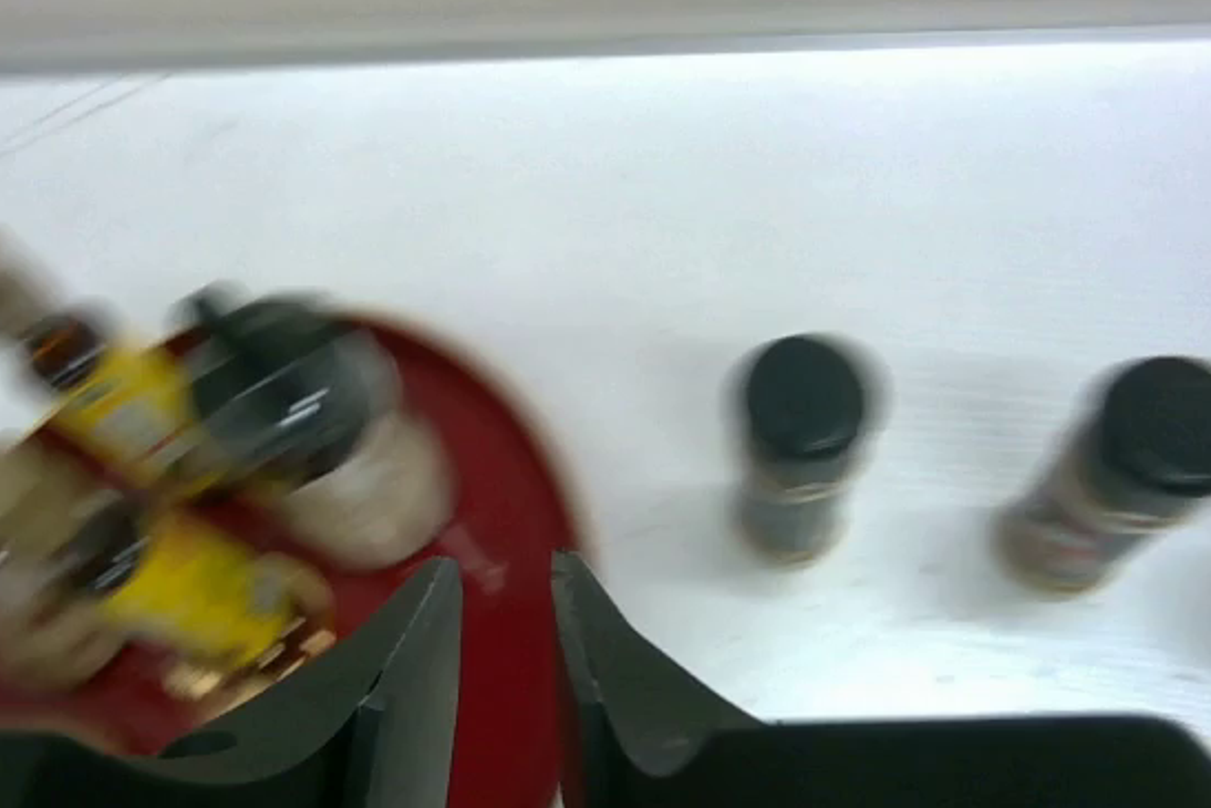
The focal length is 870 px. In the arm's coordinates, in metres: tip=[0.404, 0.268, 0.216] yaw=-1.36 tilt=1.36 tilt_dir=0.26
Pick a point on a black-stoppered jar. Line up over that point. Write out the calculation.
Black-stoppered jar: pixel (1152, 452)
Going straight down, the gripper lands at: (634, 756)
Gap right in the picture ≈ 0.149 m
Gap up in the picture ≈ 0.052 m
Picture right, in the arm's axes = (cos(yaw), sin(yaw)) = (cos(-1.36), sin(-1.36)) = (0.209, -0.978)
Picture up, in the arm's axes = (-sin(yaw), cos(yaw)) = (0.978, 0.209)
Move = gap right * picture right + gap up * picture up = 0.149 * (0.209, -0.978) + 0.052 * (0.978, 0.209) = (0.082, -0.135) m
New position = tip + move = (0.404, 0.268) + (0.082, -0.135) = (0.486, 0.133) m
Distance to move = sqrt(0.082^2 + (-0.135)^2) = 0.158 m
Lined up before the move (within 0.02 m)? 0.158 >= 0.02, so no
